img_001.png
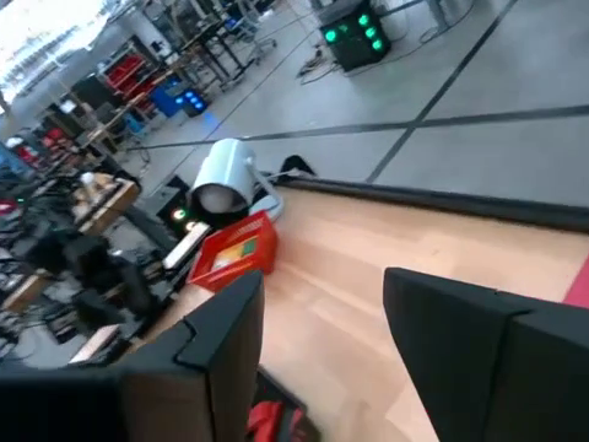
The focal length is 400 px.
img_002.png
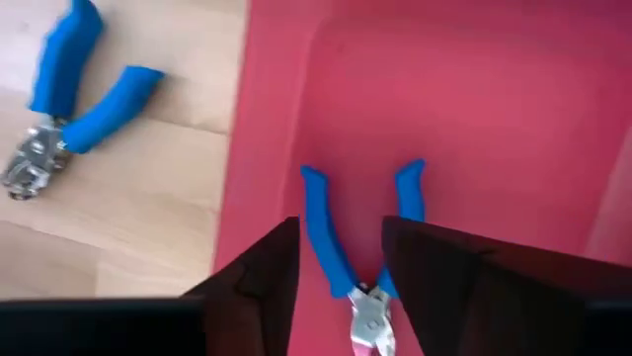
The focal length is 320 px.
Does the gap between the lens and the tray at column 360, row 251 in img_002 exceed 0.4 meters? No
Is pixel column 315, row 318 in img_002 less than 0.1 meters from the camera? No
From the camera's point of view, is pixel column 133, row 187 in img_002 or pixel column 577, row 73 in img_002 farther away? Pixel column 133, row 187 in img_002
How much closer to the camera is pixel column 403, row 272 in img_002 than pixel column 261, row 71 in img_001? 5.69 meters
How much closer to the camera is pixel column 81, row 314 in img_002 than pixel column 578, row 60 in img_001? 1.87 meters
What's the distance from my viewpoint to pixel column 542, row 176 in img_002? 0.16 meters
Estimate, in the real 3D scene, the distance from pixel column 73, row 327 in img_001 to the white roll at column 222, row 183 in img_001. 0.30 meters
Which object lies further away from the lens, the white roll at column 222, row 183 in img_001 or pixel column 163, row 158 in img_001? Pixel column 163, row 158 in img_001
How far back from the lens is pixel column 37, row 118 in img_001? 4.23 meters
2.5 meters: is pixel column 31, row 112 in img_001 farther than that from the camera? Yes
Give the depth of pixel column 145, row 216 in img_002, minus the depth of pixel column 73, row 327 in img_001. -0.34 meters
